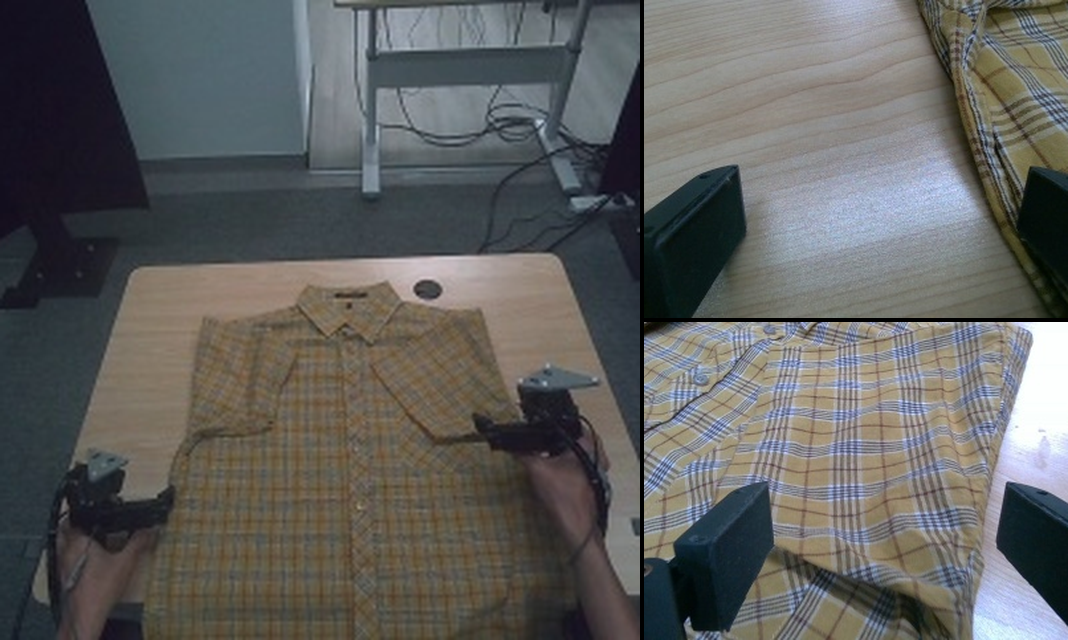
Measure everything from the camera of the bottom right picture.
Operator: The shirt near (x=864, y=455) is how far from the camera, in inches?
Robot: ~7.0 in.
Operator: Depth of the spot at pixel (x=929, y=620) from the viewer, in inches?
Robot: ~4.3 in.
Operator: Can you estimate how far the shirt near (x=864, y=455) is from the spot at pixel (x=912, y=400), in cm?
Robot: ~5.6 cm.
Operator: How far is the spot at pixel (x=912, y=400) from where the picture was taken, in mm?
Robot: ~199 mm.
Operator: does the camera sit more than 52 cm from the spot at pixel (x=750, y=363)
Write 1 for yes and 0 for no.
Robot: 0
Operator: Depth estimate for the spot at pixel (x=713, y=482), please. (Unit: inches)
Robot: ~6.7 in.
